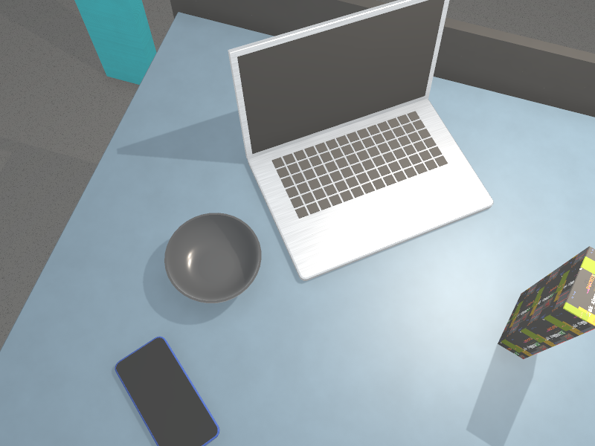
Q1. Could you estimate how far the laptop at (352, 134) is from the camera? Report lengths in mm. Just the number.
A1. 875

Q2. Could you estimate how far the box at (553, 308) is from the camera? Report lengths in mm. Just the number.
A2. 611

Q3. Could you estimate how far the bowl at (213, 258) is from the camera? Report lengths in mm. Just the number.
A3. 784

Q4. Could you estimate how far the phone at (166, 396) is from the camera? Report lengths in mm. Just the number.
A4. 697

Q5. Could you estimate how far the spot at (275, 169) is from the camera? Report lengths in mm. Just the number.
A5. 842

